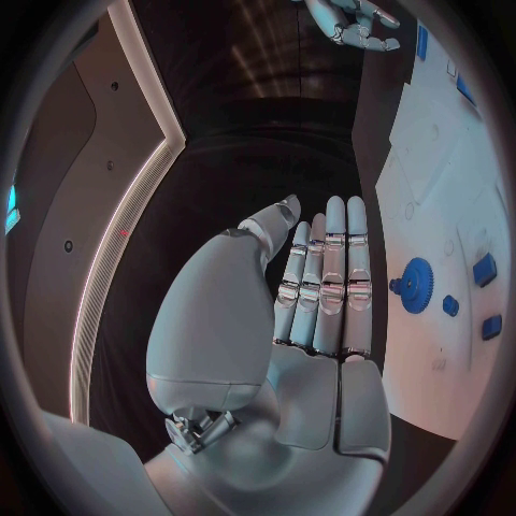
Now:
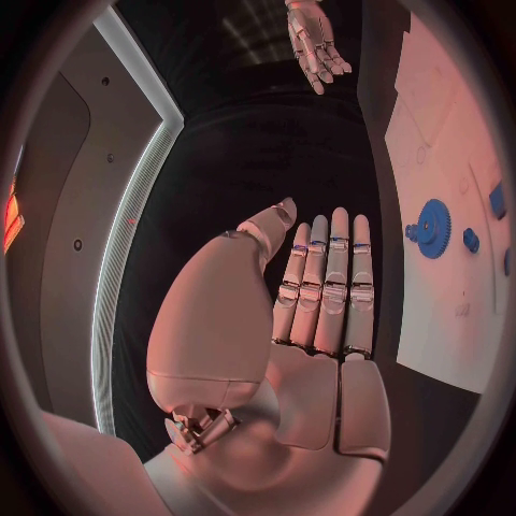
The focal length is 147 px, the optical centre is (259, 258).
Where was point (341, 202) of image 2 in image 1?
hidden
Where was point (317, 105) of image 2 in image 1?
[313, 144]
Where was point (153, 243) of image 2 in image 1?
[142, 259]
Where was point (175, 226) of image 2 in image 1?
[166, 247]
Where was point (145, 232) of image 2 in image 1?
[136, 247]
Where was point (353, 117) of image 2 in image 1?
[347, 157]
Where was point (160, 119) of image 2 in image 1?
[163, 137]
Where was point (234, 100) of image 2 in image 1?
[235, 129]
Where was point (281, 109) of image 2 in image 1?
[279, 144]
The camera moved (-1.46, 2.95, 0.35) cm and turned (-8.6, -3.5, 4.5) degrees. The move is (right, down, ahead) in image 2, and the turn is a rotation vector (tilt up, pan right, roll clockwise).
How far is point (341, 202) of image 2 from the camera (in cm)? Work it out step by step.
Match in image 1: hidden, so can't triangulate
Estimated depth ≈ 69.2 cm
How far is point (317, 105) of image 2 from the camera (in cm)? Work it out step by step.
Match in image 1: (313, 144)
Lens distortion: too large to triangulate
Estimated depth ≈ 85.8 cm
